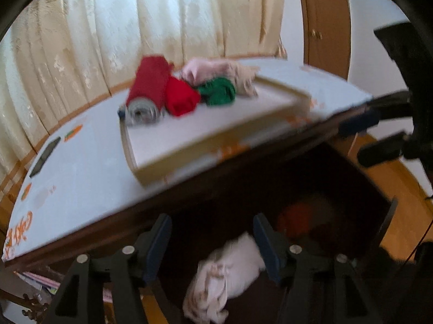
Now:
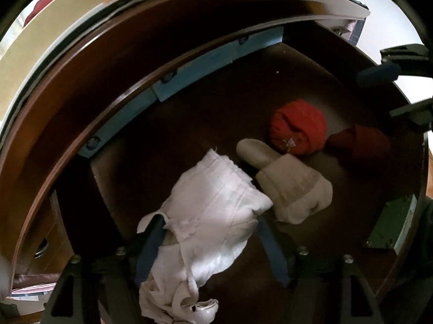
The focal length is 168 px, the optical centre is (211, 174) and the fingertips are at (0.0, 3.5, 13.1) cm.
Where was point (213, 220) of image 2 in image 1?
[240, 267]
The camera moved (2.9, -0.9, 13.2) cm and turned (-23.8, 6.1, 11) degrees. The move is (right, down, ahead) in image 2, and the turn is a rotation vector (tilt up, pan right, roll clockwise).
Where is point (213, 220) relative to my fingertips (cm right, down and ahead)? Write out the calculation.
Match in image 1: (240, 267)
Lens distortion: too large to triangulate
Depth by eye ≈ 10.2 cm
Right of the camera = (x - centre x) · depth / focal length = (213 - 211) · 10.2 / 168 = 0.1 cm
Down from the camera = (y - centre y) · depth / focal length = (220 - 174) · 10.2 / 168 = 2.8 cm
Offset = (right, down, depth) - fingertips = (0.1, 2.8, 10.2) - (0.0, 3.5, 13.1) = (0.1, -0.7, -2.9) cm
Between the fingers? maybe
